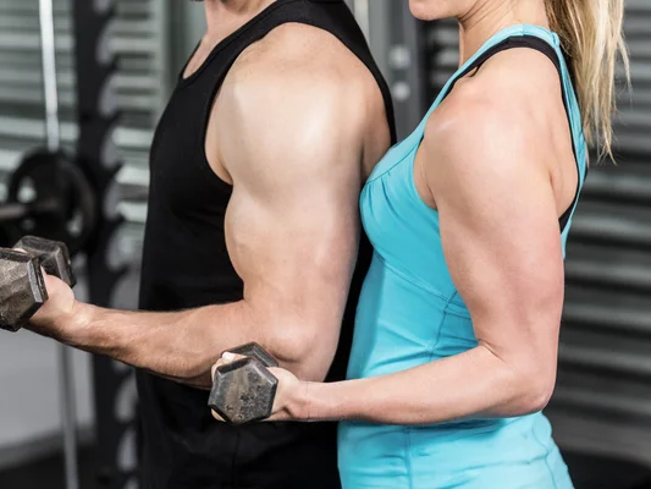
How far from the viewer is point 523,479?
72.8 inches

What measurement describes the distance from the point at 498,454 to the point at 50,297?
50 centimetres

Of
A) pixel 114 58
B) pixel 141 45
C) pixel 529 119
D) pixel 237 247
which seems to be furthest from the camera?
pixel 141 45

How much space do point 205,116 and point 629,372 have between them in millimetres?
3471

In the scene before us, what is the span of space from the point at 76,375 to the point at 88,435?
791 millimetres

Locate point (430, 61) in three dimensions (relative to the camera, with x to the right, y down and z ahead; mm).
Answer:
(328, -571, 5616)

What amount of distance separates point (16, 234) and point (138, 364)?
2.35m

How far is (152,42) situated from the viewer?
5634 millimetres

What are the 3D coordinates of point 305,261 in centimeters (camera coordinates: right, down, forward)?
(-2, 2, 190)

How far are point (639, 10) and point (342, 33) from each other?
3.08 metres

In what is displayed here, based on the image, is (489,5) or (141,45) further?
(141,45)

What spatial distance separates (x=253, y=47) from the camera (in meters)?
2.03

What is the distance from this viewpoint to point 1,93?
20.4 ft

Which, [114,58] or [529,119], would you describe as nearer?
[529,119]

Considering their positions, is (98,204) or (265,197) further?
(98,204)

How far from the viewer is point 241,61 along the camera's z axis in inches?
78.9

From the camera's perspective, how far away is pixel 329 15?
2093mm

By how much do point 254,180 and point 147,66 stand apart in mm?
3854

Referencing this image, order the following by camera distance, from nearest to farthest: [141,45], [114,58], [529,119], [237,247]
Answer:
[529,119] → [237,247] → [114,58] → [141,45]

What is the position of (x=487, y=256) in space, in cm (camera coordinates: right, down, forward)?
(15, 1, 166)

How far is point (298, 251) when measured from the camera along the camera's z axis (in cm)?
190

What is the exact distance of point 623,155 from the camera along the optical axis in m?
5.13

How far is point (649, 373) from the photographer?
524 centimetres
